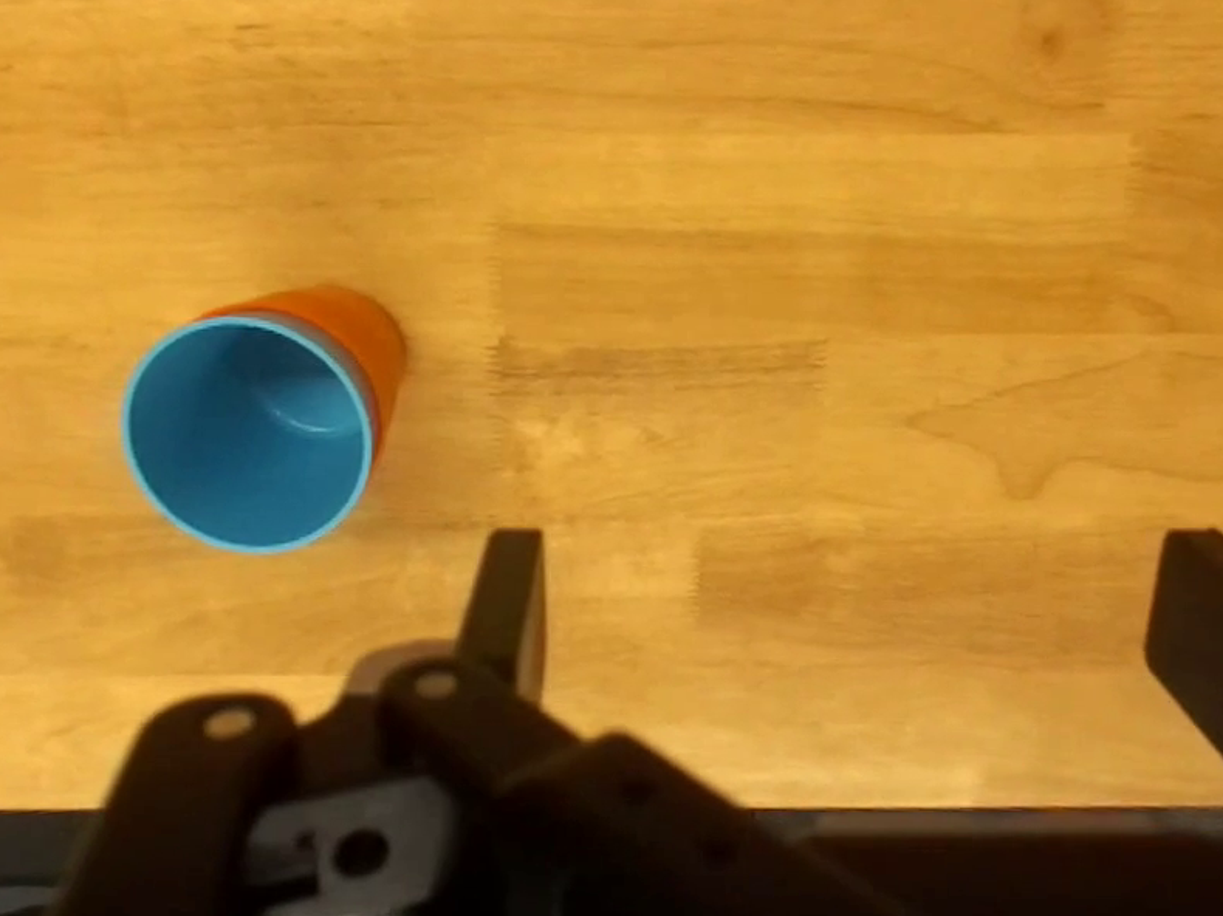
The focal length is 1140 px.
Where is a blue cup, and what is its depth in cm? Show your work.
Pixel: (248, 420)
Opposite edges: (124, 432), (373, 432)
Size in pixels = 373 - 124 = 249 px
True size ~ 9.2 cm
Distance from the camera = focal length * true size / size in pixels = 1140 * 9.2 / 249 = 42.1 cm
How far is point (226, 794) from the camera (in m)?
0.10
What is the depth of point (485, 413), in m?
0.46
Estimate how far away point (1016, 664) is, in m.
0.49
